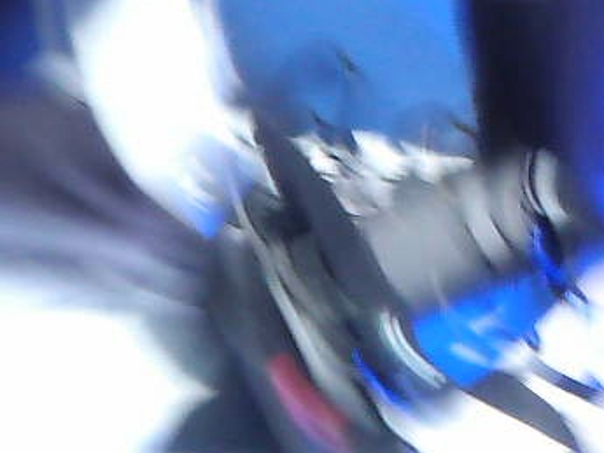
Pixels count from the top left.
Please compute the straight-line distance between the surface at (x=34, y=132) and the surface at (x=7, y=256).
A string stretched from the surface at (x=34, y=132) to the surface at (x=7, y=256) would measure 9.0cm.
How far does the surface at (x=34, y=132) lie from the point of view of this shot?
The camera's distance to the surface at (x=34, y=132) comes out to 41.5cm.
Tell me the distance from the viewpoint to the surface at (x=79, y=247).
The range from the camera to the surface at (x=79, y=247) is 37.4cm.
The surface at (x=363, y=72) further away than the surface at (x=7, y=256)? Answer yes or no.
Yes.
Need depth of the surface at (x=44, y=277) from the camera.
In camera coordinates, the surface at (x=44, y=277) has a depth of 35.1cm.
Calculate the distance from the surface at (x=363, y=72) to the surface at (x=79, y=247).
A string stretched from the surface at (x=363, y=72) to the surface at (x=79, y=247) would measure 45.7cm.
